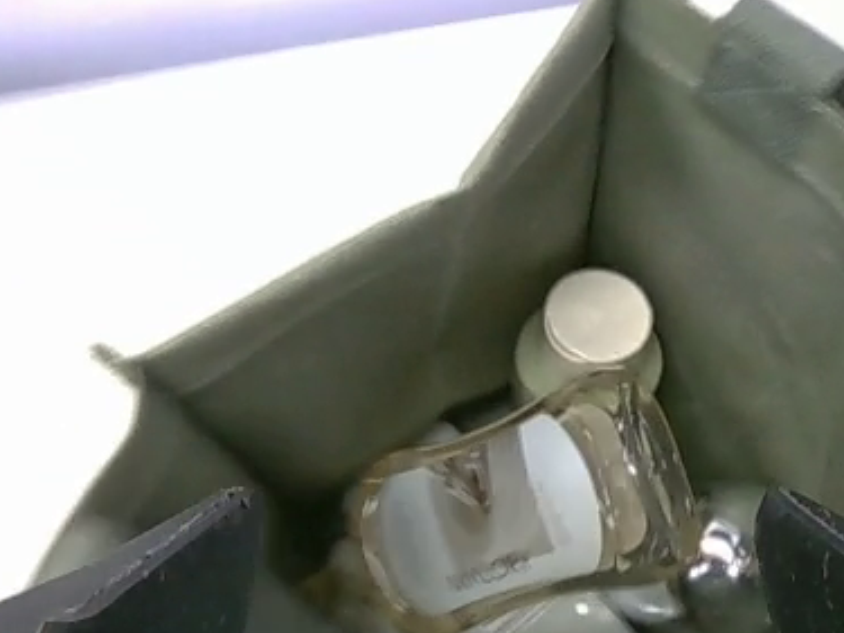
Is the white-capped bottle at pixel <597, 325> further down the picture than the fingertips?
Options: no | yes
no
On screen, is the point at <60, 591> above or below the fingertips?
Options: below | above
below
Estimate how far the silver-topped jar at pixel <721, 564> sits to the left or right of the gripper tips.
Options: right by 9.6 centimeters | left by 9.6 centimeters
right by 9.6 centimeters
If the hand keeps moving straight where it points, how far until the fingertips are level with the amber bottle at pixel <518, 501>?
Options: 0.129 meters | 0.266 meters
0.129 meters
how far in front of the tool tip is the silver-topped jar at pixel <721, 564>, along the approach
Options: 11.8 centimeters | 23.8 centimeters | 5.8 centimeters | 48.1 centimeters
11.8 centimeters
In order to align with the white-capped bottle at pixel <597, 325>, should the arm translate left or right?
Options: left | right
right
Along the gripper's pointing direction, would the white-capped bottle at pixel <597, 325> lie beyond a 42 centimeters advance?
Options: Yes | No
No
